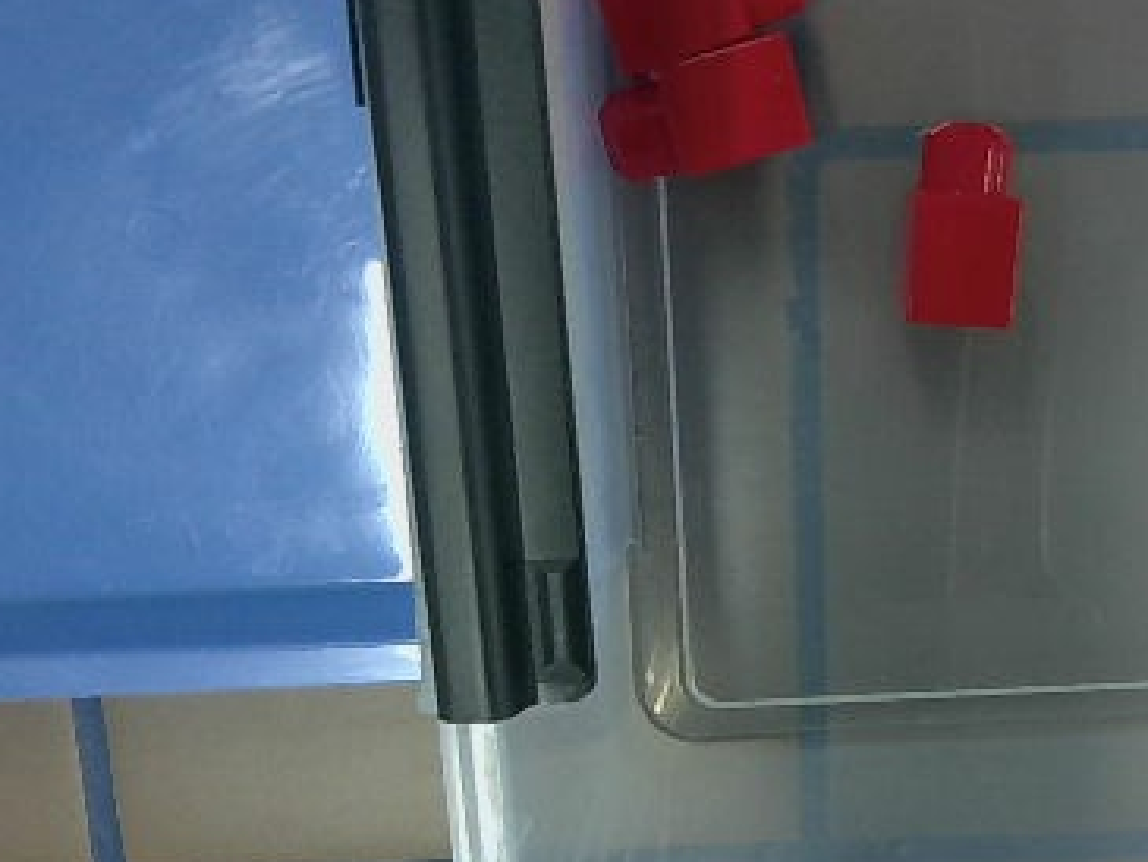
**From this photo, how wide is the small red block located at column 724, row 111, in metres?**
0.031 m

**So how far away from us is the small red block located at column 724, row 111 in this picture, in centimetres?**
41.7 cm

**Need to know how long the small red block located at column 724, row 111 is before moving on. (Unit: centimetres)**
5.8 cm

